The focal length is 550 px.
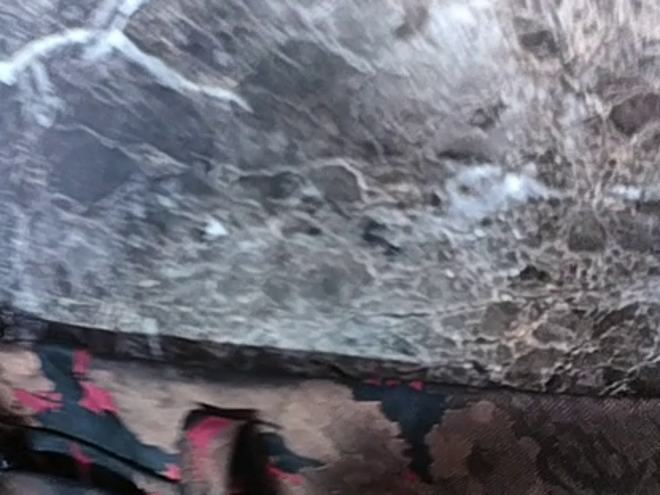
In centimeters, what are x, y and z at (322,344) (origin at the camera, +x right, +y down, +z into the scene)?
(-0.1, 1.9, 10.5)

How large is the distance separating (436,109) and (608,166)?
0.031m

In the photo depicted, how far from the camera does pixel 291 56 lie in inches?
4.09

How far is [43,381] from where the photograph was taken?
13.1cm

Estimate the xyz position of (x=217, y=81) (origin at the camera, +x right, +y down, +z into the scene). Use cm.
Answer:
(-2.3, -3.5, 11.1)

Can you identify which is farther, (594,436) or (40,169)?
(40,169)

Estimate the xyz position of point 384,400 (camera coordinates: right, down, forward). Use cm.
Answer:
(1.0, 2.7, 9.5)

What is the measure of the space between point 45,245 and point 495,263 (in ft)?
0.377

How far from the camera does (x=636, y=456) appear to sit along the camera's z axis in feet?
0.255

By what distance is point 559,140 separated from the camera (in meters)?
0.086

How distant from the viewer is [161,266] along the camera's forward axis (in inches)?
4.69

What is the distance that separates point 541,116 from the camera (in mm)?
87

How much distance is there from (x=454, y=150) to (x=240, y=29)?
0.051 metres

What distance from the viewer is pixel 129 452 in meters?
0.121

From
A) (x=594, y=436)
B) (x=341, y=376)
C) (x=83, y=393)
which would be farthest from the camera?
(x=83, y=393)

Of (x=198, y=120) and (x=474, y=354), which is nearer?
(x=474, y=354)

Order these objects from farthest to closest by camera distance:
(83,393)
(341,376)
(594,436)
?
(83,393)
(341,376)
(594,436)

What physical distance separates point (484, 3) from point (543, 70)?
0.052ft

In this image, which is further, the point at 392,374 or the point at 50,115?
the point at 50,115

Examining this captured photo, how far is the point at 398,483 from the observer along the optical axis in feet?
0.308

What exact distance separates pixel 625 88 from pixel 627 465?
0.062 meters

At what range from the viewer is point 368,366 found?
0.101 m

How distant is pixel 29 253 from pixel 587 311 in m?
0.139
